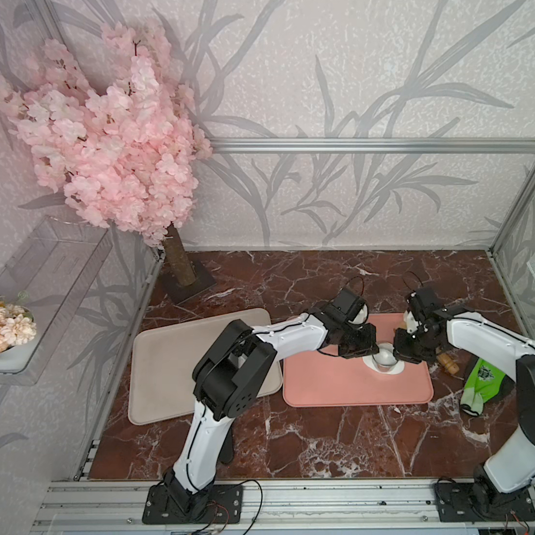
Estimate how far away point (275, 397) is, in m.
0.90
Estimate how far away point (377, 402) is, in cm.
90.1
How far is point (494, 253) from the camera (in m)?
1.25
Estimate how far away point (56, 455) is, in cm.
79.9
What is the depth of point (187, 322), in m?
1.05
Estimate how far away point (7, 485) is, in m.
0.68
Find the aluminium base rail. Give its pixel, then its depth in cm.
(66, 504), 76.6 cm
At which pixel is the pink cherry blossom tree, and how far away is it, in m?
(126, 152), 0.700 m
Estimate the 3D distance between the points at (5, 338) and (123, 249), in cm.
63.2
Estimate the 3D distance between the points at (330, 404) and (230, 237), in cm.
66.3
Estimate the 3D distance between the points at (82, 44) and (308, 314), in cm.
77.7
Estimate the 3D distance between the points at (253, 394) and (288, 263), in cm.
67.1
